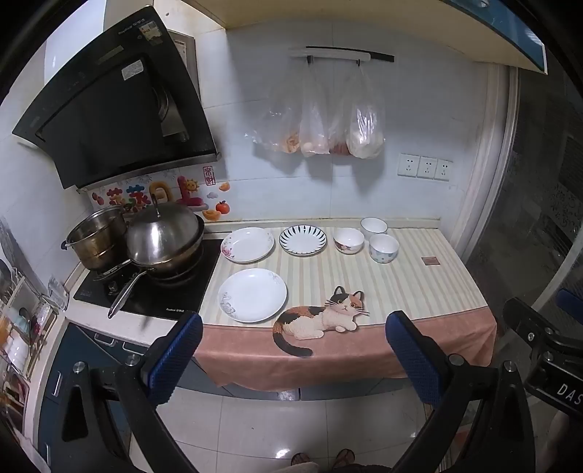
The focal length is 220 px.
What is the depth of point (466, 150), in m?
0.658
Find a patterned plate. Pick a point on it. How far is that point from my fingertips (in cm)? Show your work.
Where the fingertips would meet: at (292, 304), depth ≈ 13.1 cm
Patterned plate: at (300, 240), depth ≈ 87.2 cm
Ahead = object depth - fingertip depth = 87.2 - 13.1 = 74.1 cm
Right of the fingertips ≈ 3.1 cm
Down from the fingertips ≈ -5.7 cm
Distance = √(ahead² + right² + down²) = √(74.1² + 3.1² + (-5.7)²) = 74.4 cm
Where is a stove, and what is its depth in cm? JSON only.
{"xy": [152, 298], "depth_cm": 65.2}
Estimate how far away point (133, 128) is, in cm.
44.4
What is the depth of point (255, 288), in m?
0.679
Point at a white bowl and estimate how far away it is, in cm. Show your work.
Location: (349, 240)
Opposite edges: (334, 241), (363, 241)
Span in pixels = 363 - 334 = 29 px
Real span ≈ 10.9 cm
Distance = focal length · real span / span in pixels = 220 · 10.9 / 29 = 82.7 cm
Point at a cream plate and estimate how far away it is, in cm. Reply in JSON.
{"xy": [254, 294], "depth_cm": 65.9}
